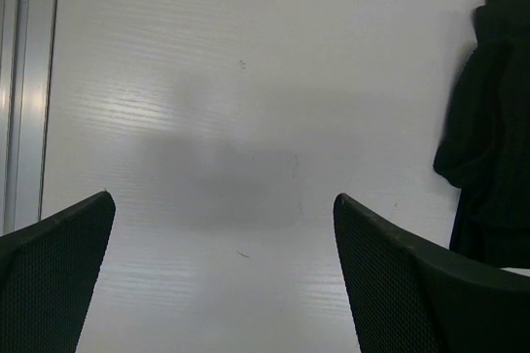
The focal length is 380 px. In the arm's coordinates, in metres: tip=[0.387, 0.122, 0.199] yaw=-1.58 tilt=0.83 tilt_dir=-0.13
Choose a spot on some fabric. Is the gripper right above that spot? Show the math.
Fabric: pixel (492, 153)
Where the gripper would land: (202, 163)
Error right in the picture ≈ 0.267 m
Error up in the picture ≈ 0.009 m
Picture right, in the arm's axes = (cos(yaw), sin(yaw)) = (cos(-1.58), sin(-1.58)) = (-0.009, -1.000)
Picture up, in the arm's axes = (-sin(yaw), cos(yaw)) = (1.000, -0.009)
Move = error right × picture right + error up × picture up = 0.267 × (-0.009, -1.000) + 0.009 × (1.000, -0.009) = (0.007, -0.267) m
New position = tip + move = (0.387, 0.122) + (0.007, -0.267) = (0.394, -0.145) m
Distance to move = √(0.007² + (-0.267)²) = 0.267 m
Lined up (within 0.02 m)? 0.267 ≥ 0.02, so no
